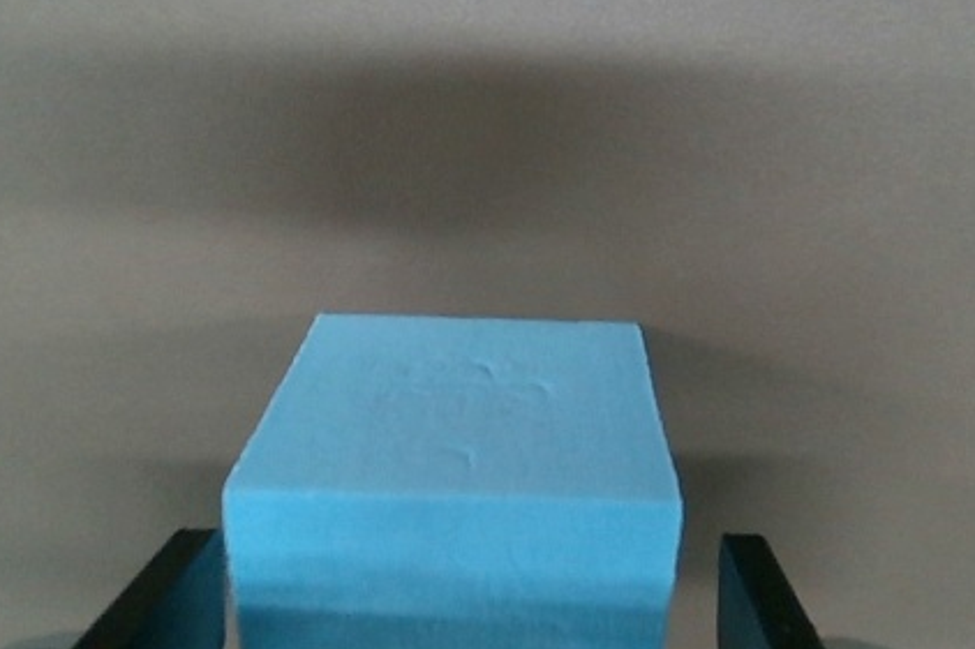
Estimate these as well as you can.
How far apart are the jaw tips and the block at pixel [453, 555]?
2.0 inches.

